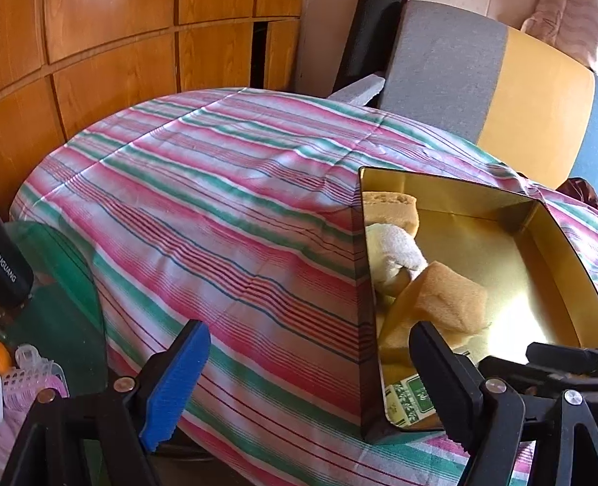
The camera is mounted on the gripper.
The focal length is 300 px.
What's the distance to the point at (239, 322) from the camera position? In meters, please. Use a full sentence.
Along the camera's viewing axis, the point at (239, 322) is 0.234 m out.
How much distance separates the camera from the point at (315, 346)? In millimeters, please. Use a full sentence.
The camera sees the point at (315, 346) at a depth of 225 mm.
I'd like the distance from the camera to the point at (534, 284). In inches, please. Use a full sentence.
Seen from the camera, the point at (534, 284) lies at a depth of 11.0 in.
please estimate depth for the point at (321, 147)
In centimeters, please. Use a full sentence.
The camera is separated from the point at (321, 147) by 45.6 cm.
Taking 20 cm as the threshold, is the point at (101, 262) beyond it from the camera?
yes
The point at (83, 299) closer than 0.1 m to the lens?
no
